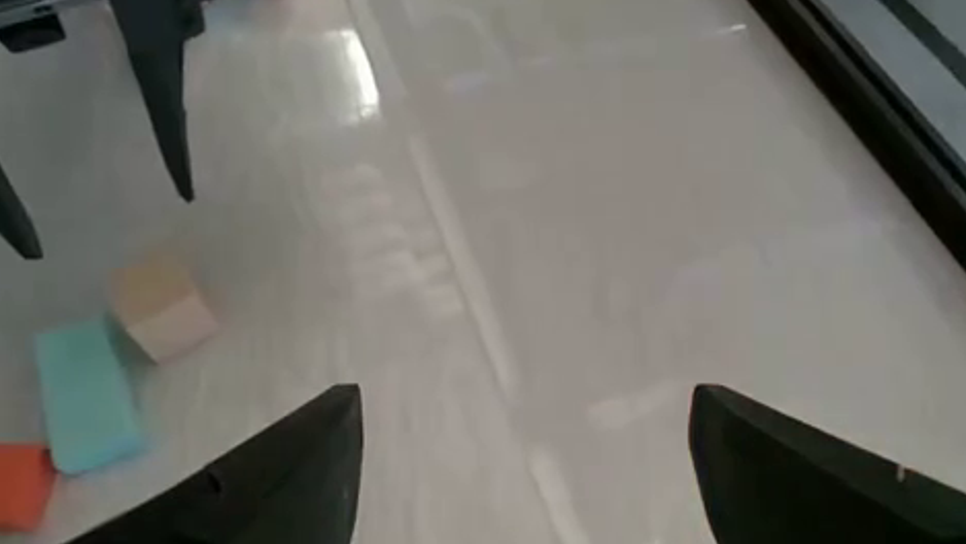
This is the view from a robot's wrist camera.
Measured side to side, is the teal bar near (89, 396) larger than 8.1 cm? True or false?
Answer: false
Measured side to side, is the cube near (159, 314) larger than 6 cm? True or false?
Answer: false
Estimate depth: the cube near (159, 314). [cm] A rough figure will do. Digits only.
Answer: 27
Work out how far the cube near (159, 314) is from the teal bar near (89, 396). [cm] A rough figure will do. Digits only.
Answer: 4
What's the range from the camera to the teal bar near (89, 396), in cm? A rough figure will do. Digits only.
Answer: 26
